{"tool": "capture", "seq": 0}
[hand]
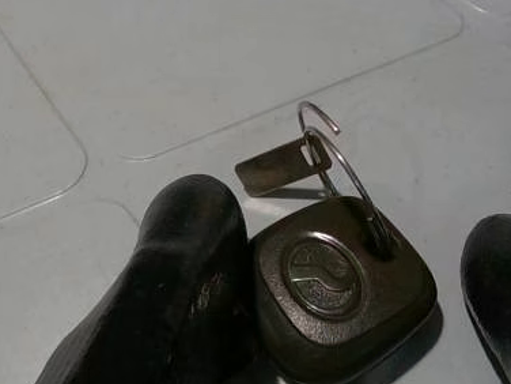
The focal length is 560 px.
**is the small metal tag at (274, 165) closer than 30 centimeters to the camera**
Yes.

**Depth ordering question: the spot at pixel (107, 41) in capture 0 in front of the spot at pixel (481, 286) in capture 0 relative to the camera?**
No.

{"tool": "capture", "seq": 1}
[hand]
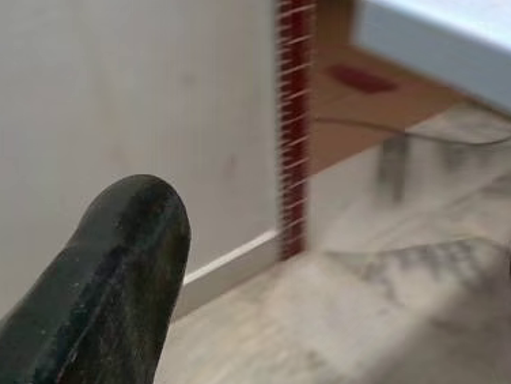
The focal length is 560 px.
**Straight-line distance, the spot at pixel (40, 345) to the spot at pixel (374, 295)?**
roughly 109.6 centimeters

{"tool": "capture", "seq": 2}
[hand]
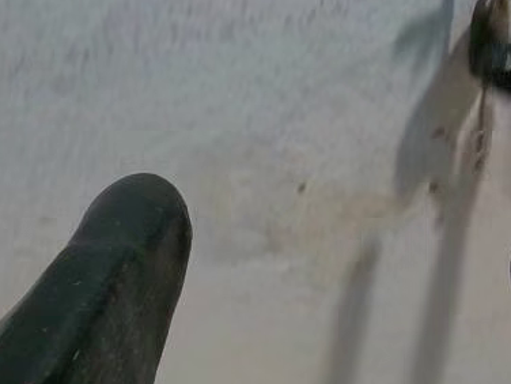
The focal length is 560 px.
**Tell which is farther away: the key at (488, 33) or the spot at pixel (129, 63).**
The key at (488, 33), by depth.

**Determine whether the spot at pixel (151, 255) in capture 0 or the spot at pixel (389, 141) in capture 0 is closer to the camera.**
Going with the spot at pixel (151, 255) in capture 0.

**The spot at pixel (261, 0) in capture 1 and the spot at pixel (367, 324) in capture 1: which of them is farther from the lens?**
The more distant is the spot at pixel (367, 324) in capture 1.

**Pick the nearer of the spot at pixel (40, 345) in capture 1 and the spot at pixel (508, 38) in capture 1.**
Closer: the spot at pixel (40, 345) in capture 1

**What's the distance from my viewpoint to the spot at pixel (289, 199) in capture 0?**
Its depth is about 12.1 centimeters.

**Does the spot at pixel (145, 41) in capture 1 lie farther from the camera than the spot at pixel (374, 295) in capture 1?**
No.

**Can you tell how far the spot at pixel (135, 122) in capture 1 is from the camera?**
85.1 centimeters, roughly.

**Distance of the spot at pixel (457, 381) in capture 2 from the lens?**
Somewhere near 31.0 centimeters.

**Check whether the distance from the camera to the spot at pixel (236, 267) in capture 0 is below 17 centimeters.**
Yes.

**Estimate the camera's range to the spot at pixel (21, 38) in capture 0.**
I'd estimate 16.8 centimeters.

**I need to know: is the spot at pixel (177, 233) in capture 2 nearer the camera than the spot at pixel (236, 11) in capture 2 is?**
Yes.

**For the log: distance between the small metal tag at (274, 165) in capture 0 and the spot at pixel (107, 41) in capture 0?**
Around 7.1 centimeters, point to point.

